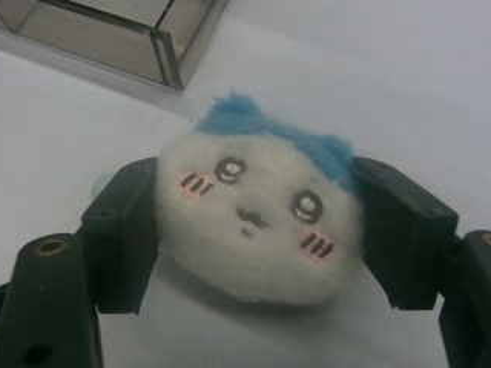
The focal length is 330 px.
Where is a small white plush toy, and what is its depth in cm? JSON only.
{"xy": [258, 206], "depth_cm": 7.0}
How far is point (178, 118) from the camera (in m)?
0.127
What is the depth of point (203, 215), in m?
0.072
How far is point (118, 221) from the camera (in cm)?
6.4
